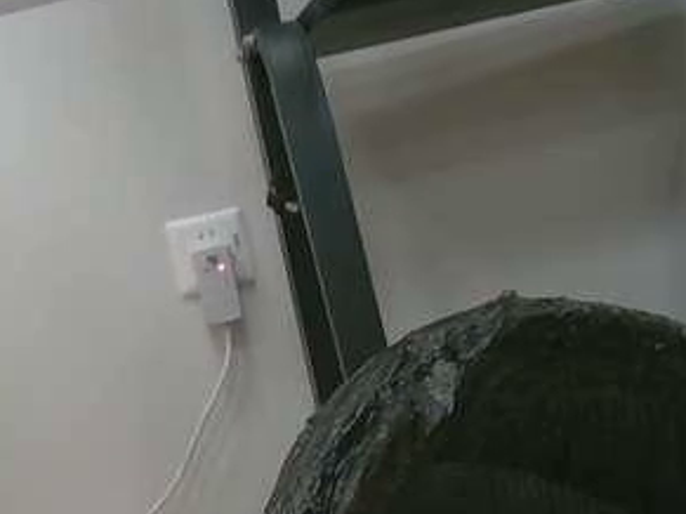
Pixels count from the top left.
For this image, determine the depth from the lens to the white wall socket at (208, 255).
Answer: About 1.002 m.
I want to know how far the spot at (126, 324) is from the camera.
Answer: About 1.019 m.
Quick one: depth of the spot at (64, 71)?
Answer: About 0.990 m.
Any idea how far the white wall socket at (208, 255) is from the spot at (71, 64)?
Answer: About 0.250 m.
